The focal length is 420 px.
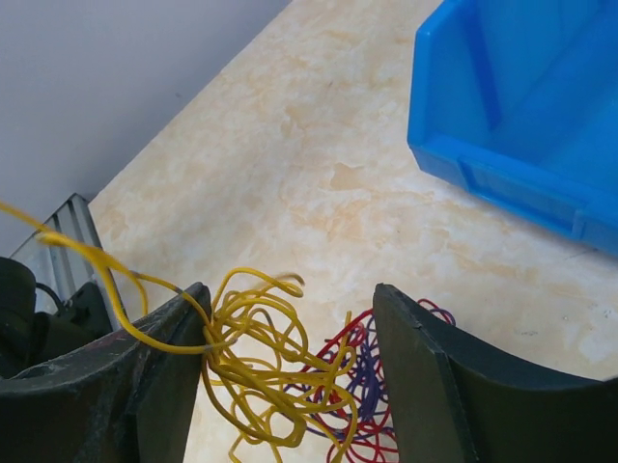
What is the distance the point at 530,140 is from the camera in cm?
29.2

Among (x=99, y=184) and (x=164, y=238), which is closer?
(x=164, y=238)

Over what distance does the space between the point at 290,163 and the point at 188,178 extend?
14.4cm

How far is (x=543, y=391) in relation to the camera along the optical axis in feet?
0.162

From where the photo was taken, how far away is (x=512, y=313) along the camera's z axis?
0.243 metres

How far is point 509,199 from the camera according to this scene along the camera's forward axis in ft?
0.805

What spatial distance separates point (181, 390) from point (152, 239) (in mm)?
379

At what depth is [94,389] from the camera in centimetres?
6.4

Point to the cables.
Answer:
[302, 386]

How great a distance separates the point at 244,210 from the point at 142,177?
0.697ft

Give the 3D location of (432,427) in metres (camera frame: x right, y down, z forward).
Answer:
(0.026, 0.042, 0.089)

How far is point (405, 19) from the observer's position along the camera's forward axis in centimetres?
43.8

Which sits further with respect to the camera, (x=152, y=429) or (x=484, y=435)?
(x=152, y=429)

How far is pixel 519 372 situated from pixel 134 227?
0.485 m

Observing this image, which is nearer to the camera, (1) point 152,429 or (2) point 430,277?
(1) point 152,429

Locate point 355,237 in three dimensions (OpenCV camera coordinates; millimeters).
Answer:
(36, 5, 326)

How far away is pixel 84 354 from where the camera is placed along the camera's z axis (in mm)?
85

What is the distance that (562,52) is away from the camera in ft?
1.028
